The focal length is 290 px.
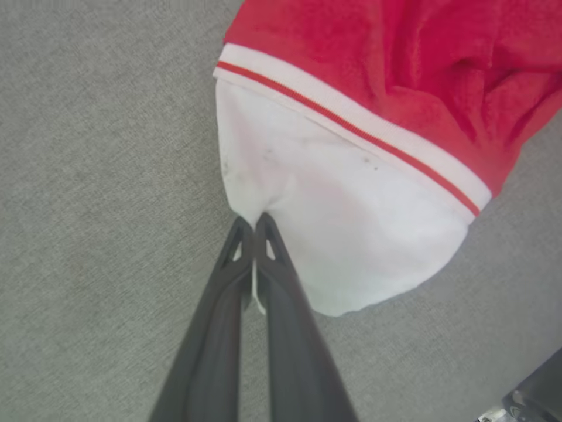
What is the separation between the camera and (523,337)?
0.595 ft

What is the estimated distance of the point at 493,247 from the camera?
170 millimetres

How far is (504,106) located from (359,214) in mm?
96

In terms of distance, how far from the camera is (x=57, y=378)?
0.493 feet

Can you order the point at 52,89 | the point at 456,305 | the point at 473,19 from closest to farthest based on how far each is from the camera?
the point at 473,19, the point at 52,89, the point at 456,305

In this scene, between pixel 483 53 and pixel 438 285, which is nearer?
pixel 483 53

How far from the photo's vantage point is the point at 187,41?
14.9 centimetres

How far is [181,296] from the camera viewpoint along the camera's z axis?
0.501 ft

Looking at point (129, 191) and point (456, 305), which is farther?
point (456, 305)

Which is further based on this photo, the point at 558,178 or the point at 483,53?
the point at 558,178

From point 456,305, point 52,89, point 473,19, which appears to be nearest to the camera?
point 473,19

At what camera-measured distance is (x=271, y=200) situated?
0.124m

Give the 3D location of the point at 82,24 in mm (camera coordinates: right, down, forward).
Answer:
(-112, -106, 147)

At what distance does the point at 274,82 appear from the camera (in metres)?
0.132

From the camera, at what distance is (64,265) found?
0.148 metres

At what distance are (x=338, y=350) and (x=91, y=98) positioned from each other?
0.197 meters

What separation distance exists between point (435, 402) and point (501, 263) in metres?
0.094

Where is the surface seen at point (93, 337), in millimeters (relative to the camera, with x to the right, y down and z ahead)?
(-102, 70, 150)

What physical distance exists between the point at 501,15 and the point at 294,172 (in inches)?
4.78

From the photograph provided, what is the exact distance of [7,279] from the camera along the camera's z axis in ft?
0.480

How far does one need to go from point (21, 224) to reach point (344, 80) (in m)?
0.187

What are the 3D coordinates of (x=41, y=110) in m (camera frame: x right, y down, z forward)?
(-0.133, -0.056, 0.146)

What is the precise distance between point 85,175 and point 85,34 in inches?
3.16
